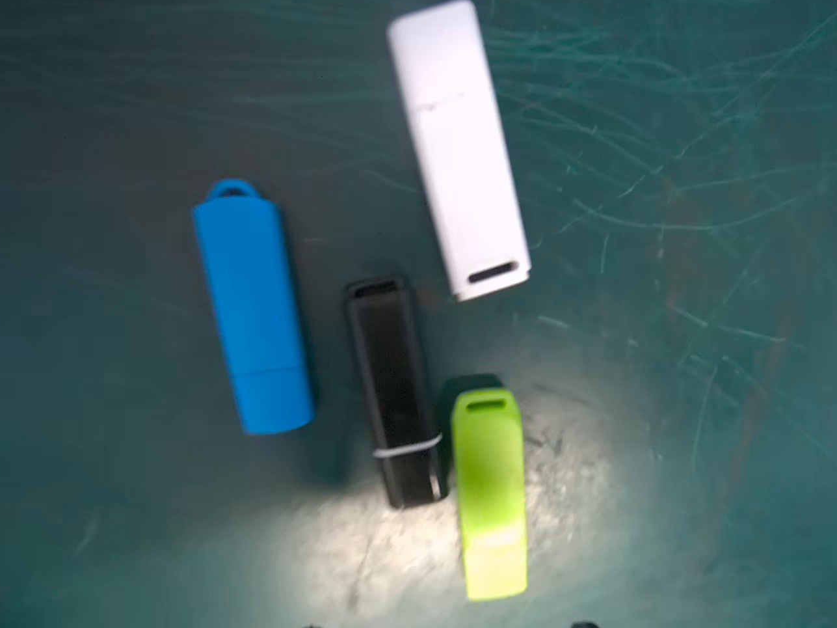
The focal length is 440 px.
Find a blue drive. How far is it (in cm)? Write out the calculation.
Position in the image: (253, 307)
Edges: (214, 314), (296, 297)
Size in pixels = sqrt((296 - 214)^2 + (314 - 297)^2) = 84 px
Physical size: about 1.9 cm
Depth = focal length * physical size / size in pixels = 440 * 1.9 / 84 = 10.0 cm
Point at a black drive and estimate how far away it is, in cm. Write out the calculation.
Position in the image: (397, 394)
Edges: (375, 279), (418, 505)
Size in pixels = sqrt((418 - 375)^2 + (505 - 279)^2) = 230 px
Physical size: about 5.7 cm
Depth = focal length * physical size / size in pixels = 440 * 5.7 / 230 = 10.9 cm
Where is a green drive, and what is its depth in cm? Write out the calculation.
Position in the image: (491, 495)
Edges: (483, 385), (499, 598)
Size in pixels = sqrt((499 - 483)^2 + (598 - 385)^2) = 214 px
Physical size: about 6.0 cm
Depth = focal length * physical size / size in pixels = 440 * 6.0 / 214 = 12.3 cm
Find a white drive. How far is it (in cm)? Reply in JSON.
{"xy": [458, 144], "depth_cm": 10.1}
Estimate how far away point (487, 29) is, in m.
0.099
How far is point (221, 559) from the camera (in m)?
0.126
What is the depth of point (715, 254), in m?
0.116
